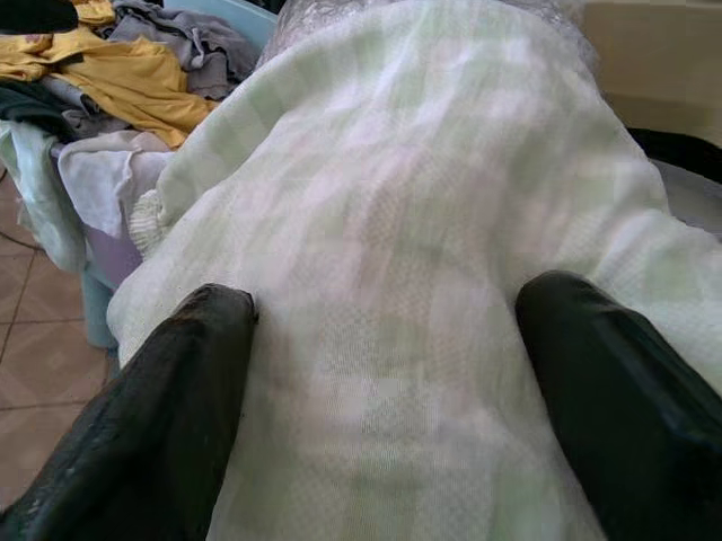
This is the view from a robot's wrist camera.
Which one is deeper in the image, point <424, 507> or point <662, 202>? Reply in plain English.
Comparing point <662, 202> with point <424, 507>, the object at greater depth is point <662, 202>.

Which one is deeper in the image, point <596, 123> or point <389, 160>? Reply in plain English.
Comparing point <389, 160> with point <596, 123>, the object at greater depth is point <596, 123>.

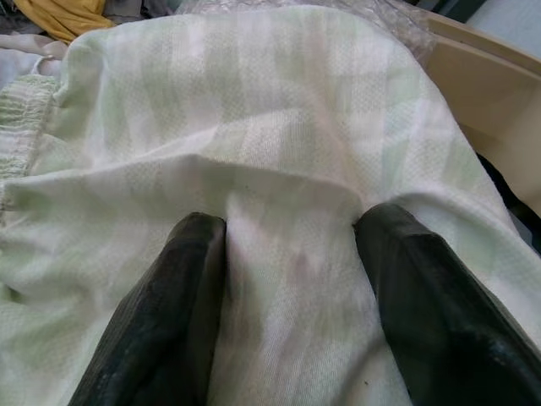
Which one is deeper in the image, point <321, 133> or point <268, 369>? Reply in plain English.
Comparing point <268, 369> with point <321, 133>, the object at greater depth is point <321, 133>.

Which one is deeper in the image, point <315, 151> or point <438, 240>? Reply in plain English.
Comparing point <438, 240> with point <315, 151>, the object at greater depth is point <315, 151>.

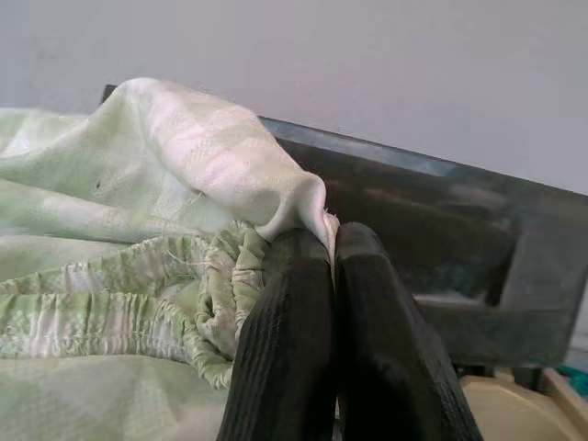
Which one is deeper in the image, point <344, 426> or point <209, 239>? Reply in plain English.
Comparing point <209, 239> with point <344, 426>, the object at greater depth is point <209, 239>.

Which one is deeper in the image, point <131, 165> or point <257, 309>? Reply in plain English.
Comparing point <257, 309> with point <131, 165>, the object at greater depth is point <131, 165>.

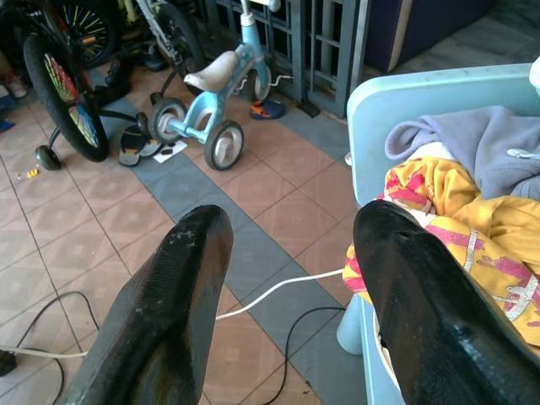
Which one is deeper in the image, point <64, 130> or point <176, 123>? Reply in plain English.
Comparing point <176, 123> with point <64, 130>, the object at greater depth is point <176, 123>.

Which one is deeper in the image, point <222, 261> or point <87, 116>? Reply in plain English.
Comparing point <87, 116> with point <222, 261>, the object at greater depth is point <87, 116>.

